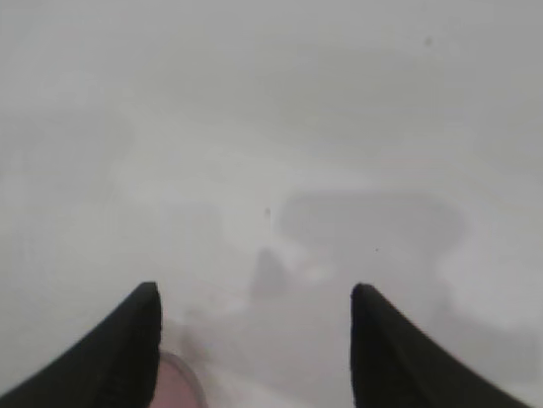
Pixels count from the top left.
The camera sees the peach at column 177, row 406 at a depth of 223 mm.
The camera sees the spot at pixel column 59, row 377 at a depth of 80 mm.
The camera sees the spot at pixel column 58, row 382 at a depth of 78 mm.
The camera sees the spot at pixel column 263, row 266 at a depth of 249 mm.
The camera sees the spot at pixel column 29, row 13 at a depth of 299 mm.
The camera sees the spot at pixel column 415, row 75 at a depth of 255 mm.
